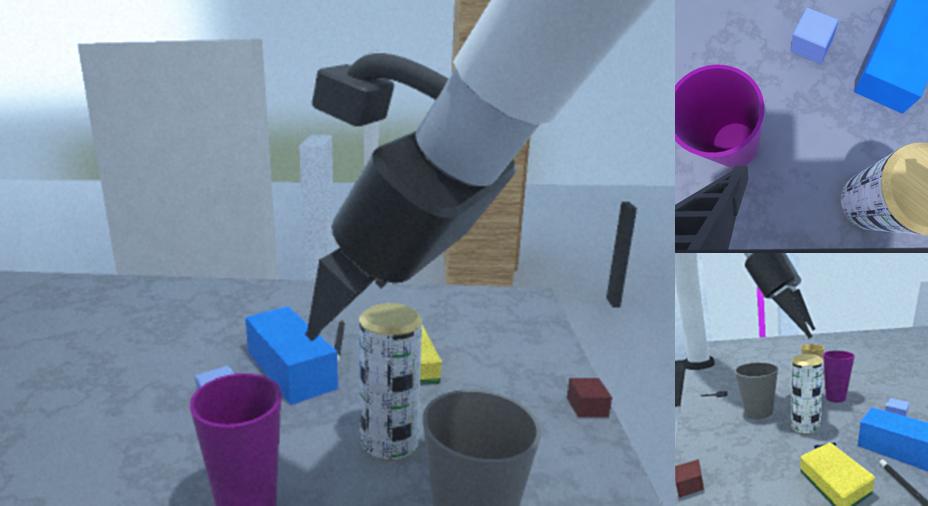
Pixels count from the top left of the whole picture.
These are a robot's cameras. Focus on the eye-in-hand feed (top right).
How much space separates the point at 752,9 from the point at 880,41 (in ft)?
0.511

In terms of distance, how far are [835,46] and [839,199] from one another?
17.0 centimetres

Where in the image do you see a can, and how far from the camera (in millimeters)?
(902,193), 177 millimeters

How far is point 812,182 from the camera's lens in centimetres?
30.9

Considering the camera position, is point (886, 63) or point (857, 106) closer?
point (886, 63)

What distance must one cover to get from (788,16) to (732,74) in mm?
165

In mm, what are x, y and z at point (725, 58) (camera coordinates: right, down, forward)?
(-84, -75, 341)

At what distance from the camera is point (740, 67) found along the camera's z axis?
340 mm

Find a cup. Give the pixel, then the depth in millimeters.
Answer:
(717,115), 287 millimeters

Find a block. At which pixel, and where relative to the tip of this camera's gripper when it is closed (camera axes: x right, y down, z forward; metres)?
(814, 35), offset (-0.005, -0.113, 0.167)

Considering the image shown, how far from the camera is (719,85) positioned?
0.806 ft

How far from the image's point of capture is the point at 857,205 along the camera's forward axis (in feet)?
0.793

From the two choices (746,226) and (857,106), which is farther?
(857,106)

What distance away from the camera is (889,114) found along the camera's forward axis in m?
0.335

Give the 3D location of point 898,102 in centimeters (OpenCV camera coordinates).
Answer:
(9.7, -2.4, 31.8)

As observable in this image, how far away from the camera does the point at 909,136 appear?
12.97 inches

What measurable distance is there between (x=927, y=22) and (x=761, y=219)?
25.2cm

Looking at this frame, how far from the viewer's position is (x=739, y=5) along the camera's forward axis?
1.190ft

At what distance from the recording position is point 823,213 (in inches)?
11.83

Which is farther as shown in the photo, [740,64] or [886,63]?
[740,64]
